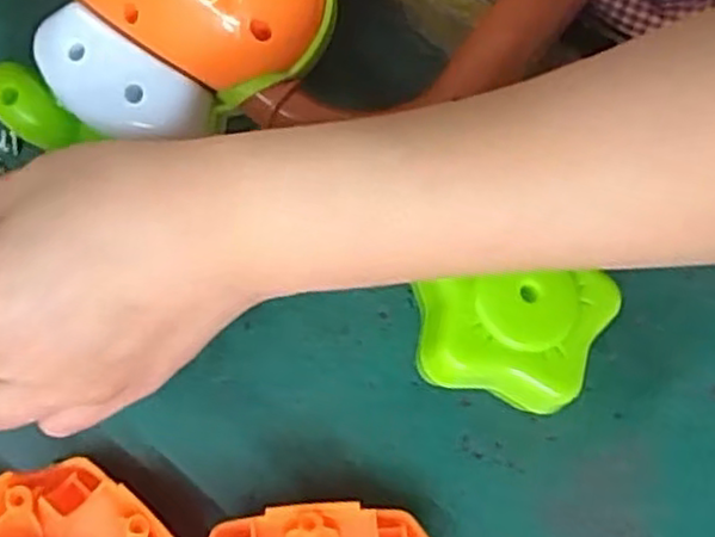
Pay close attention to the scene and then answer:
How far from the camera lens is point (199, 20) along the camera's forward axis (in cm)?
26.0

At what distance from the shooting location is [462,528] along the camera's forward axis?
30.6cm

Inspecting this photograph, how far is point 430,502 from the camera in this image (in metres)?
0.307

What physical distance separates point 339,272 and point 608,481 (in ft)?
0.497

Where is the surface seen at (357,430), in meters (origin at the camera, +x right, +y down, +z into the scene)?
(-0.001, 0.061, 0.312)

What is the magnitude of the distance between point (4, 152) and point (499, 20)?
200 millimetres

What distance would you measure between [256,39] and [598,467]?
19.9 cm

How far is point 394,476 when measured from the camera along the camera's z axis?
30.8 centimetres

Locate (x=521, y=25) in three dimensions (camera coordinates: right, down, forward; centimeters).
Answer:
(5.9, -8.9, 29.4)

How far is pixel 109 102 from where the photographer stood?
268 millimetres

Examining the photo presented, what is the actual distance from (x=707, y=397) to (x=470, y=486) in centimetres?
9.5

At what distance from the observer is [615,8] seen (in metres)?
0.330

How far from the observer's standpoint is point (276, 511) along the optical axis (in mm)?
287

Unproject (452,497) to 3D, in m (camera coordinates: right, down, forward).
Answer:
(0.035, 0.084, 0.307)

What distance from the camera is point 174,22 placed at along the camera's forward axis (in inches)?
10.26

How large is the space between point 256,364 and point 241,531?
6.1 centimetres

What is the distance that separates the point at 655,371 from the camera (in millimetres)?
314

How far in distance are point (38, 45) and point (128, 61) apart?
37 millimetres
